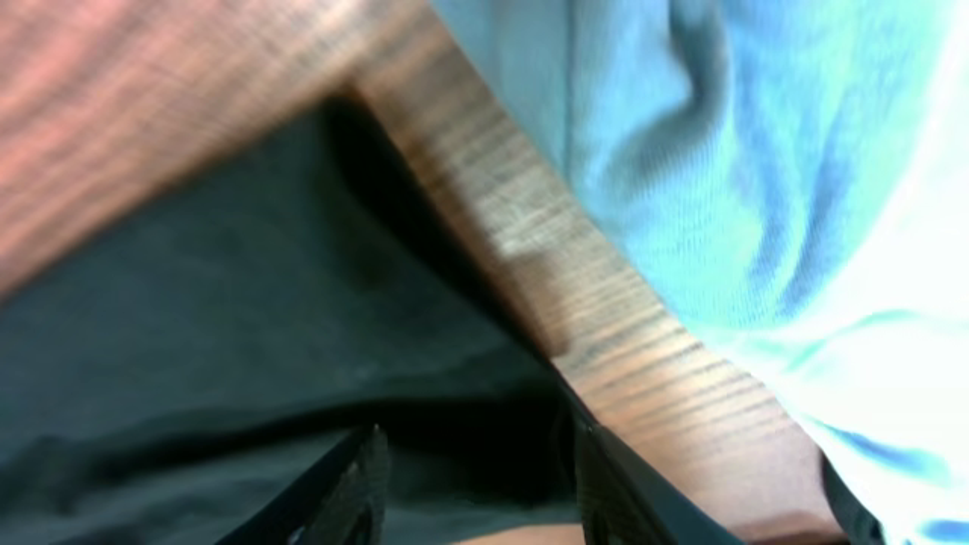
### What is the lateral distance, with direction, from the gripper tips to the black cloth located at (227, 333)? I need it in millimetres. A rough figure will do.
Left by 78mm

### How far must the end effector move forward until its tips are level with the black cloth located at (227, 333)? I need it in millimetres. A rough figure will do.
57mm

